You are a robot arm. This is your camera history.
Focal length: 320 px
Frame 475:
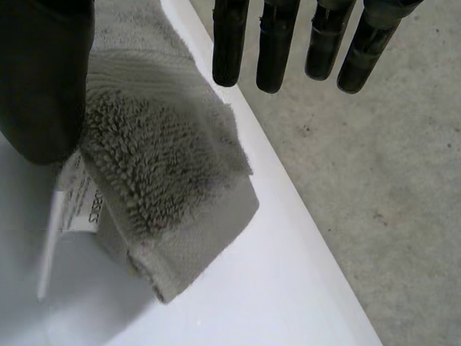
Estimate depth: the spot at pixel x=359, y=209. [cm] I'd say 58.1cm.
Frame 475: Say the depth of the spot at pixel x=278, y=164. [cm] The spot at pixel x=278, y=164 sits about 61.0cm away.
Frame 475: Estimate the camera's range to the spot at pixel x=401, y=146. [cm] Roughly 55.1cm from the viewpoint.
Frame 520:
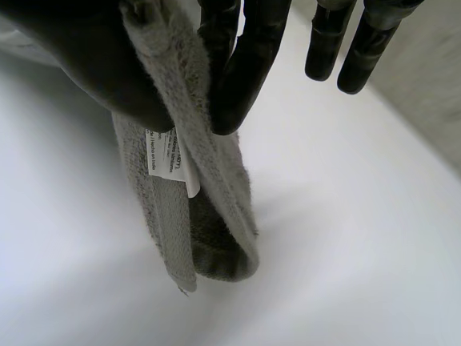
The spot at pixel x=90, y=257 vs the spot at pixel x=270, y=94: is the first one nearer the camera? Yes
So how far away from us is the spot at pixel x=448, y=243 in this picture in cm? I'd estimate 44.5cm.
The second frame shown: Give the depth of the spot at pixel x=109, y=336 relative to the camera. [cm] Its depth is about 26.4cm.
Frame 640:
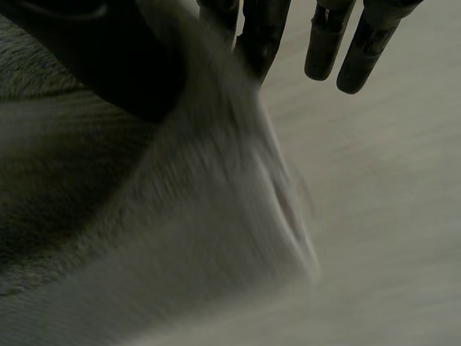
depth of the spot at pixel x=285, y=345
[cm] Around 50.5cm.
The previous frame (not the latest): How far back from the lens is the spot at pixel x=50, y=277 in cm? 27.5cm, roughly.
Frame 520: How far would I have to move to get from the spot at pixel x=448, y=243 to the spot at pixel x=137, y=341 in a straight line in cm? approx 42.5cm
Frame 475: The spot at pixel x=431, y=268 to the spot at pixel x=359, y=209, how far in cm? I get 14.8cm.
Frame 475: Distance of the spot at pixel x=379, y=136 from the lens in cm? I'd say 56.4cm.
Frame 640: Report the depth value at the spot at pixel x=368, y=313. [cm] Looks like 49.6cm.
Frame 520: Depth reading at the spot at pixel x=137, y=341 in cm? 26.6cm, roughly.
